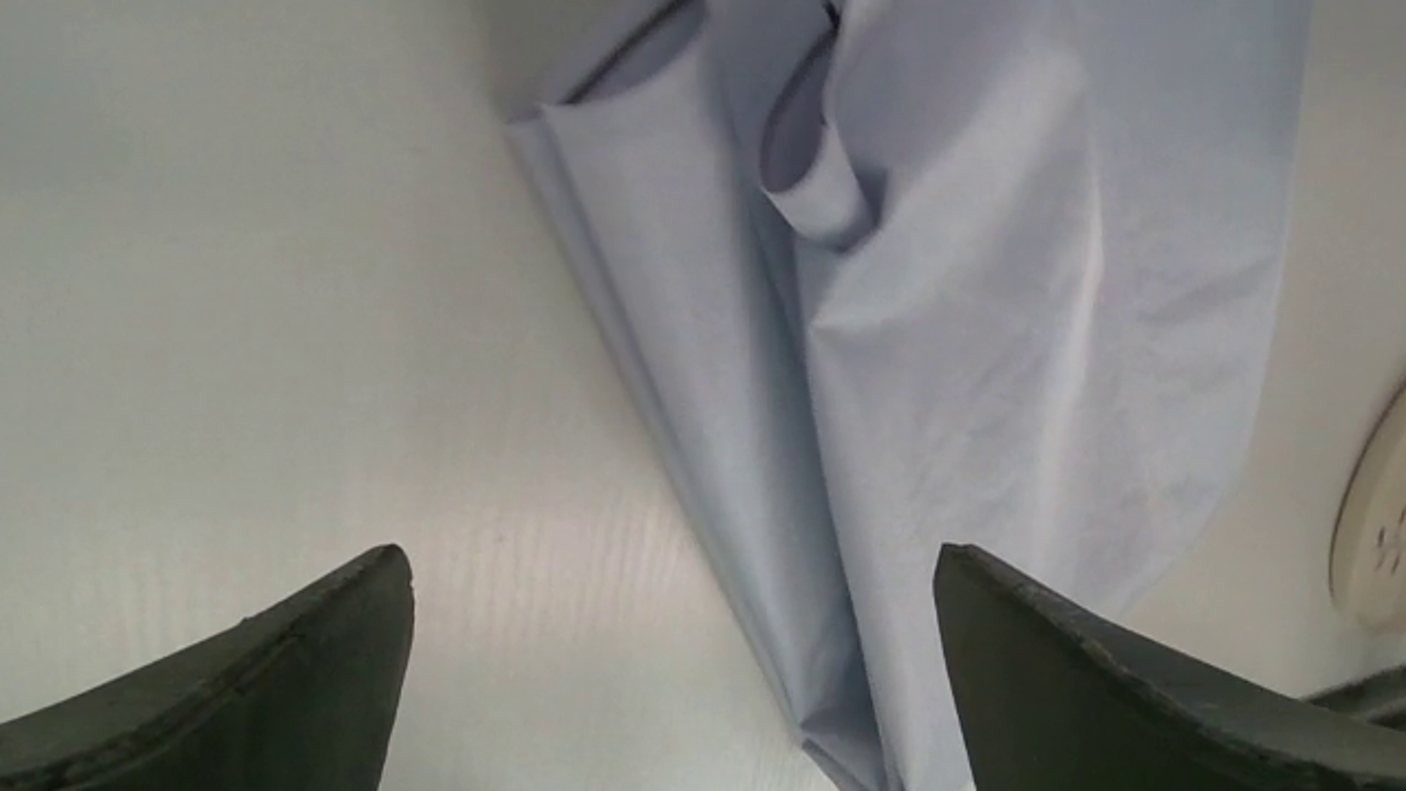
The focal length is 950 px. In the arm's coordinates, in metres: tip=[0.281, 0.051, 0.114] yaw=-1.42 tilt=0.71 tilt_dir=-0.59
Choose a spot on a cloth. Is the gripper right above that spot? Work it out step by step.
Cloth: pixel (909, 159)
Where the gripper would land: (465, 388)
Offset right in the picture ≈ 0.115 m
Offset up in the picture ≈ 0.051 m
Picture right, in the arm's axes = (cos(yaw), sin(yaw)) = (cos(-1.42), sin(-1.42)) = (0.150, -0.989)
Picture up, in the arm's axes = (-sin(yaw), cos(yaw)) = (0.989, 0.150)
Move = offset right * picture right + offset up * picture up = 0.115 * (0.150, -0.989) + 0.051 * (0.989, 0.150) = (0.068, -0.106) m
New position = tip + move = (0.281, 0.051) + (0.068, -0.106) = (0.349, -0.055) m
Distance to move = sqrt(0.068^2 + (-0.106)^2) = 0.126 m
Lined up (within 0.02 m)? 0.126 >= 0.02, so no
